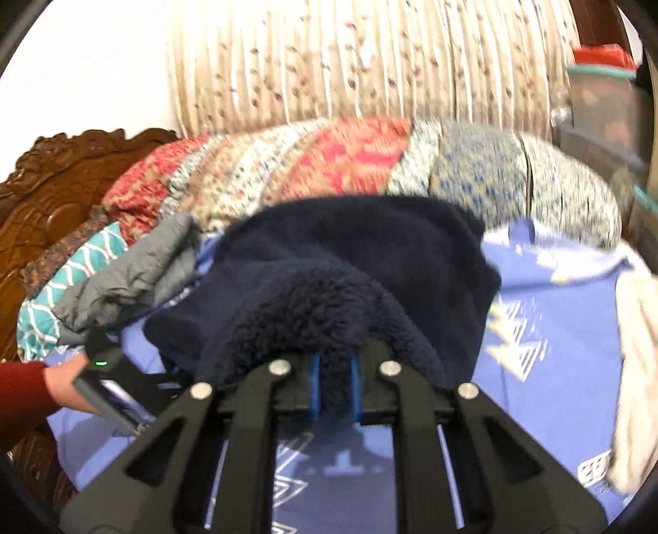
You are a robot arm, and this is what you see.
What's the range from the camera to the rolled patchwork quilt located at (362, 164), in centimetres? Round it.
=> 54 centimetres.
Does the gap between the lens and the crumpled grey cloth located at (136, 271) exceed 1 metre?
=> No.
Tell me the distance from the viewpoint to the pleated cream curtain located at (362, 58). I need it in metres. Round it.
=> 0.86 metres.
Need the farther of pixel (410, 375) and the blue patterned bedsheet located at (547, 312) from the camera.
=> The blue patterned bedsheet located at (547, 312).
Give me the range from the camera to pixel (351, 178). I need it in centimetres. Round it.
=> 51 centimetres.
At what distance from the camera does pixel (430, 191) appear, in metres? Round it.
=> 0.45 metres.
